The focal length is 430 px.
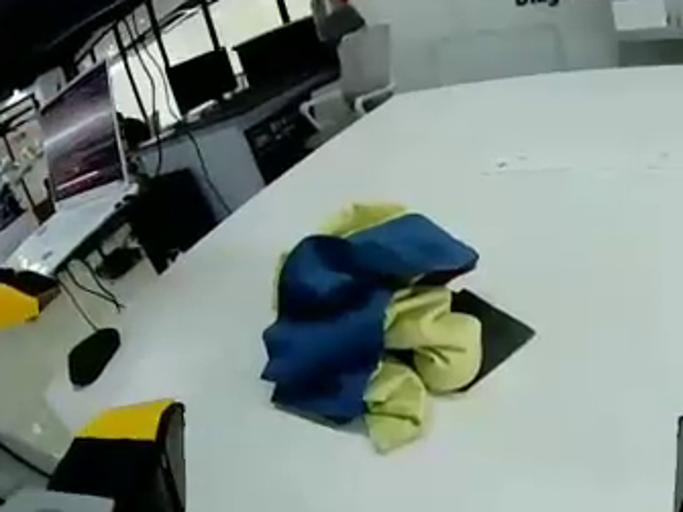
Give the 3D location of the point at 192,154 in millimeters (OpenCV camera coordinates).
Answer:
(-933, -598, 2485)

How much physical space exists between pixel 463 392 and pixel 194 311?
0.372m

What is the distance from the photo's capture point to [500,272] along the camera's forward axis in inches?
15.28

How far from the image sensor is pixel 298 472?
0.285 m

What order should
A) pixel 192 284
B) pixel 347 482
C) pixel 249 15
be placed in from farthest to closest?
pixel 249 15 → pixel 192 284 → pixel 347 482

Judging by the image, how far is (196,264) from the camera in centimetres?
65.9

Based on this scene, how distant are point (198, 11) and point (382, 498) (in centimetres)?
486.8

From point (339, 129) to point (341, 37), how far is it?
69.9cm

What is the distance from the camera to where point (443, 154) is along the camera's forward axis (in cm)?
69.6

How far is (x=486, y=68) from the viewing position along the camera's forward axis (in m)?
1.133

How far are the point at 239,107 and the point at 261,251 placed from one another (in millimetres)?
2154

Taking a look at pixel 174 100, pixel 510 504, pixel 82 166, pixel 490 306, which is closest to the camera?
pixel 510 504

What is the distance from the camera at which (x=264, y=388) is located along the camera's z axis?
1.227 ft

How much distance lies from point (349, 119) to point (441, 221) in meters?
2.029

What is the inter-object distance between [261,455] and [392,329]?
146 millimetres

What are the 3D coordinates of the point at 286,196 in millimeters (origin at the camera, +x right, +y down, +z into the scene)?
(-101, -105, 770)

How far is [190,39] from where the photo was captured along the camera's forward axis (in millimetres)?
4200

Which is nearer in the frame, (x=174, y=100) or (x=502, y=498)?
(x=502, y=498)

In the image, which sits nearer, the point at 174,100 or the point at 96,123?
the point at 96,123

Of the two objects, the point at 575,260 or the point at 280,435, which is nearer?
the point at 280,435

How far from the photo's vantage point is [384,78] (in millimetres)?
2199

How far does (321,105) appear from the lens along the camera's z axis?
7.995 ft

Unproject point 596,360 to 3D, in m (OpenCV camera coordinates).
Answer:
(0.179, 0.080, 0.263)
